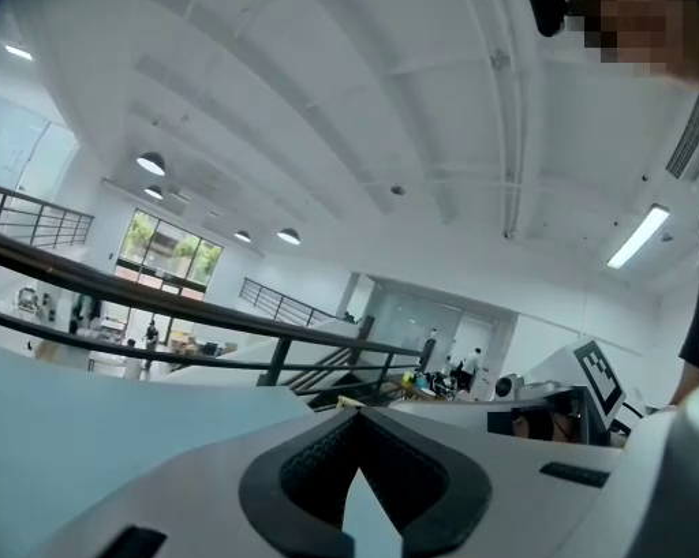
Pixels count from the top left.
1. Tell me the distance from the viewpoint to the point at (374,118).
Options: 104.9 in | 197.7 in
104.9 in
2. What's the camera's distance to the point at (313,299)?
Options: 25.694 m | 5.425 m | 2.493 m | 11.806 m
5.425 m
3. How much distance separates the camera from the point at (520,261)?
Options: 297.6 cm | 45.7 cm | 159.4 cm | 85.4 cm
297.6 cm
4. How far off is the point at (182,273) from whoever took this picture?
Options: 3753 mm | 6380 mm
6380 mm
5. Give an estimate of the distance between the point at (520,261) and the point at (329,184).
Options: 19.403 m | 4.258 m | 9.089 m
4.258 m
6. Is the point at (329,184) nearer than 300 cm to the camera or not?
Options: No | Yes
No
